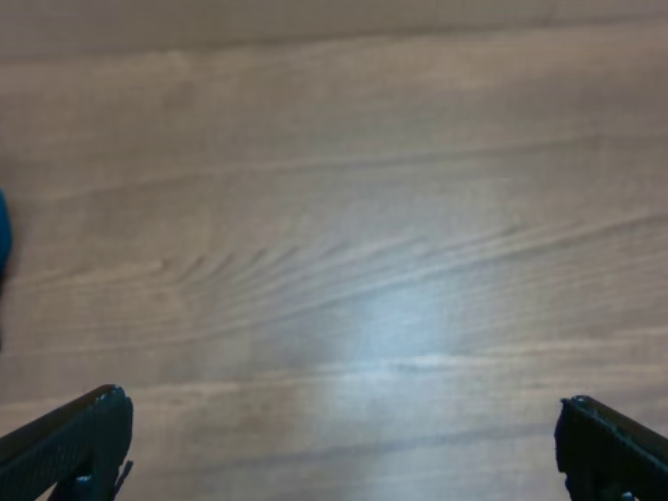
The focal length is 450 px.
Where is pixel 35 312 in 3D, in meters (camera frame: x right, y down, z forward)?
(-0.287, 0.060, 0.441)

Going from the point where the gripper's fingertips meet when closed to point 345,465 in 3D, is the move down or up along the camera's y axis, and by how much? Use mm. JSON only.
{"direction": "down", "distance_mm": 158}

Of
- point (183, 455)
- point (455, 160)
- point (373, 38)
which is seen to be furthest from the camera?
point (373, 38)

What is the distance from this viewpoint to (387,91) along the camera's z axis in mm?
515

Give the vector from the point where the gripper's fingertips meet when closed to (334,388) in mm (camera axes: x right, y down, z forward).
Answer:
(-1, 95, 326)

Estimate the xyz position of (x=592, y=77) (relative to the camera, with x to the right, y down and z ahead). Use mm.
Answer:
(307, -206, 524)

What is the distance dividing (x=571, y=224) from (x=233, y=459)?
0.408 meters

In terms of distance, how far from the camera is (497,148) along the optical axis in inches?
19.51

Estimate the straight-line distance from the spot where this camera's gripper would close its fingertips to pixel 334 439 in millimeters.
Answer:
342

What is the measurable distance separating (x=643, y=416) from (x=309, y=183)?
399mm

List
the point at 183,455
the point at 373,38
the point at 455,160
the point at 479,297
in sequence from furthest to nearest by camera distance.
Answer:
the point at 373,38 > the point at 455,160 > the point at 479,297 > the point at 183,455

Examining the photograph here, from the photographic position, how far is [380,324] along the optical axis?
0.439 meters

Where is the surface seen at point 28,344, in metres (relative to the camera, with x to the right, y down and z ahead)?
(-0.288, 0.089, 0.432)

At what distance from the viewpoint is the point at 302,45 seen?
533 millimetres

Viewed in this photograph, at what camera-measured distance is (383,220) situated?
47.0cm

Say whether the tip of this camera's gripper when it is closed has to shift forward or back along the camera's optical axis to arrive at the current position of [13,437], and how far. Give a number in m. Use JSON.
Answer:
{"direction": "back", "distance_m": 0.025}

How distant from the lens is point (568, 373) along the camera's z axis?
1.396 ft

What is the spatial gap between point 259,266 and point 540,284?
0.285 metres

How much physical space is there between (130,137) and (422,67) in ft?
1.111

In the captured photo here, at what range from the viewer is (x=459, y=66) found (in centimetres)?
52.6

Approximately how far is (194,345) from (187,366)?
2.0 cm

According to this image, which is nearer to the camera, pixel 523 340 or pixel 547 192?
pixel 523 340

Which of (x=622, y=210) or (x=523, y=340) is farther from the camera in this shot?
(x=622, y=210)

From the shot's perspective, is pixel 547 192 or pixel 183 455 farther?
pixel 547 192

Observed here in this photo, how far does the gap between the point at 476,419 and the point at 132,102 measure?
49.0 cm

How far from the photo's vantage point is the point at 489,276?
453mm

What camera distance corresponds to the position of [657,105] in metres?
0.513
